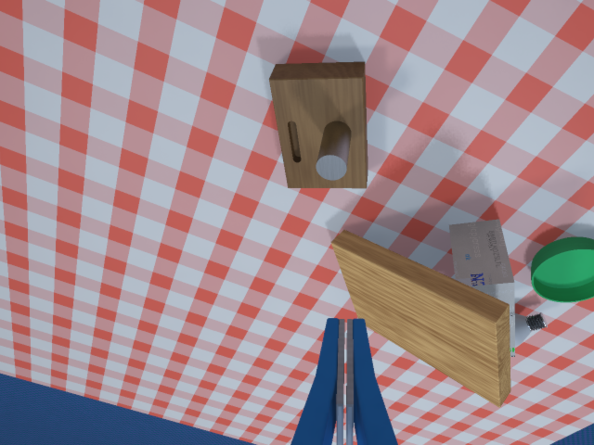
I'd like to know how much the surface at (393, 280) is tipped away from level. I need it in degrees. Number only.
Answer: 37
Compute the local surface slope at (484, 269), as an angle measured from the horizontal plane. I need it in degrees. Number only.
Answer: 90
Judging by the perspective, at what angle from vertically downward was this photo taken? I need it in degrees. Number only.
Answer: 44
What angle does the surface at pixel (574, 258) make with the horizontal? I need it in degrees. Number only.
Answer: 0
